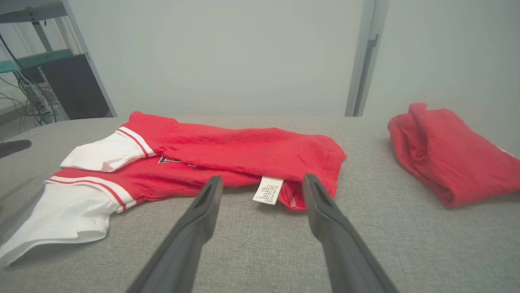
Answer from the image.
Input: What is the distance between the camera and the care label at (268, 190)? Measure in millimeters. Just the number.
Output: 208
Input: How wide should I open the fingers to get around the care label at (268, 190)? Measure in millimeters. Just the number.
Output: 24
